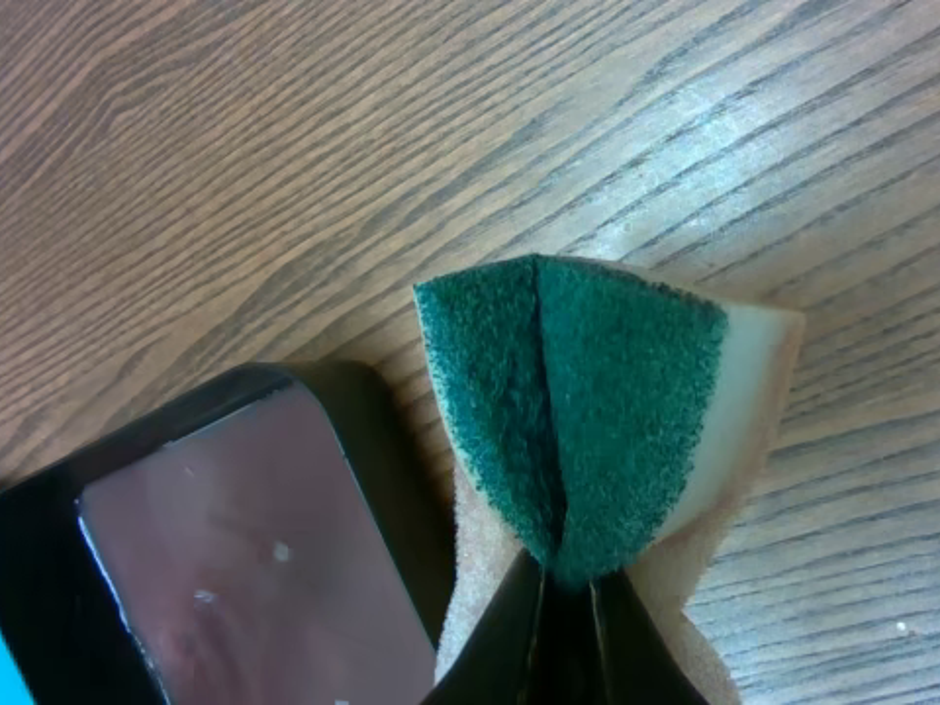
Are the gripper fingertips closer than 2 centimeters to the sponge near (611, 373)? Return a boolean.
False
